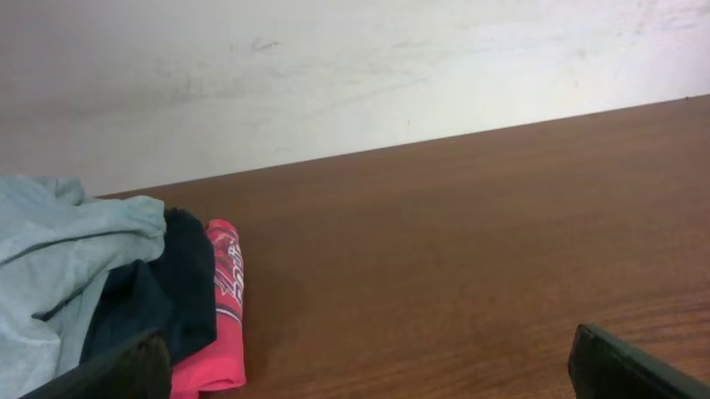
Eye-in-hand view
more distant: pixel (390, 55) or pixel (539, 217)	pixel (390, 55)
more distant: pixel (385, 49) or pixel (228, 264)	pixel (385, 49)
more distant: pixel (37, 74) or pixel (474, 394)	pixel (37, 74)
